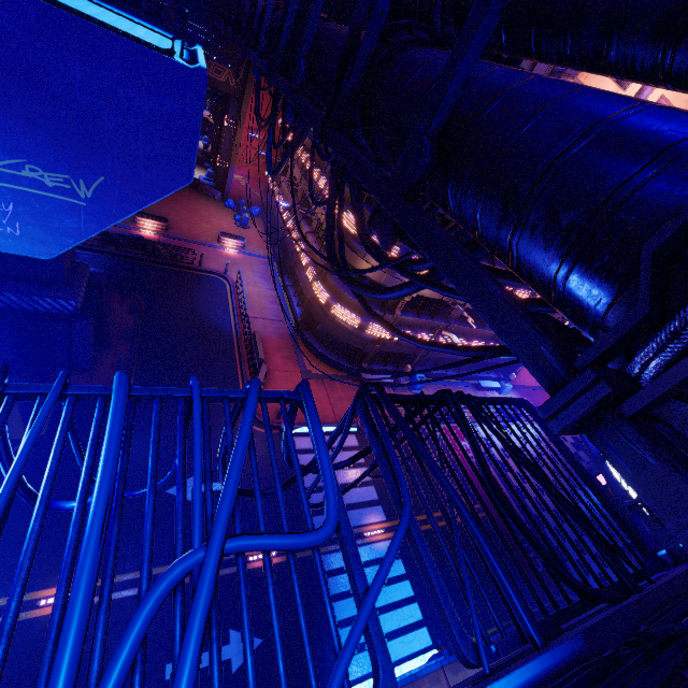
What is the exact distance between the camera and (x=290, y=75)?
833 cm

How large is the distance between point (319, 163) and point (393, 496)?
25615 millimetres

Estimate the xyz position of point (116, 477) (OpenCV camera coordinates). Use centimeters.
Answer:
(-136, 80, 206)

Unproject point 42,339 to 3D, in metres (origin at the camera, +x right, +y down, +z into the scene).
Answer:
(-12.64, -0.20, 14.42)

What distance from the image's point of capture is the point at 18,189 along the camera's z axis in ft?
29.1

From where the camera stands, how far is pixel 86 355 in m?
15.5

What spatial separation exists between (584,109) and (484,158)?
2.19ft

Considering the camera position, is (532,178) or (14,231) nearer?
(532,178)

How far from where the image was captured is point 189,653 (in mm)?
1566

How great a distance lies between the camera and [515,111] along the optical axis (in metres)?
2.62

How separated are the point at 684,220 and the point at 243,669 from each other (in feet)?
50.0

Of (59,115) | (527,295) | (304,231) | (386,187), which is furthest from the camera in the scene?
(304,231)

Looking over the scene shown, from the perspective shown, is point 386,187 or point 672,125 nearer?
point 672,125

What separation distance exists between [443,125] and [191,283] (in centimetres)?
2451

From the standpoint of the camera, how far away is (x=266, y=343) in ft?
74.1

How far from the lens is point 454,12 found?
4324mm

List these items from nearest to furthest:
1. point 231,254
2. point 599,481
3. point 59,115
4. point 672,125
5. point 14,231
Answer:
point 672,125, point 59,115, point 14,231, point 599,481, point 231,254

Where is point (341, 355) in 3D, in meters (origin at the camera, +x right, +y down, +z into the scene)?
(-0.18, 0.77, 23.44)

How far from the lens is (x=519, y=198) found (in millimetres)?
2436

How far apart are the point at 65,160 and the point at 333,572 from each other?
1651cm

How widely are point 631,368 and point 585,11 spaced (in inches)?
125

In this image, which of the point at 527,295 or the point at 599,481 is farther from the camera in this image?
the point at 527,295

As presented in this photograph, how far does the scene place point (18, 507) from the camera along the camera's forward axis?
460 inches
